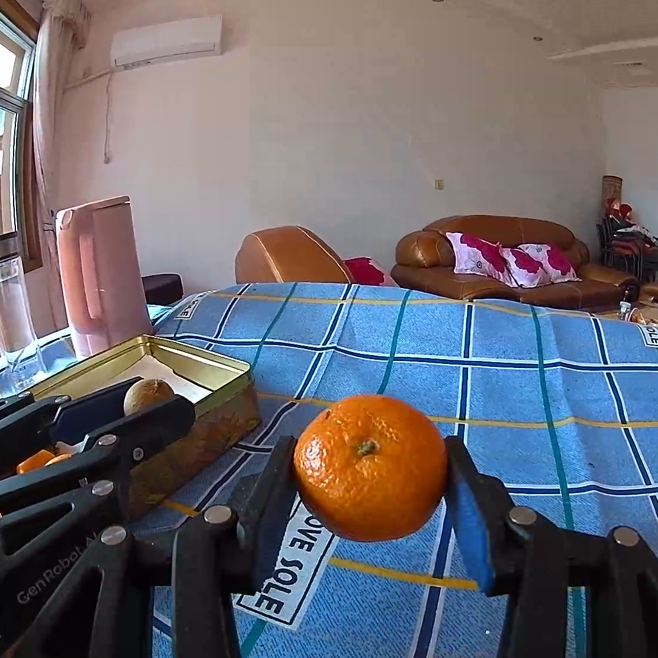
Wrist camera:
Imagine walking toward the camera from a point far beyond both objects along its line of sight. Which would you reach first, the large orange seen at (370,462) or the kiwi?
the kiwi
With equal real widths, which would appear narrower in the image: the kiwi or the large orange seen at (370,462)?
the kiwi
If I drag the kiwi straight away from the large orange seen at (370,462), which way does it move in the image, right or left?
left
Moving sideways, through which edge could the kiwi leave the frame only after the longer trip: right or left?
right
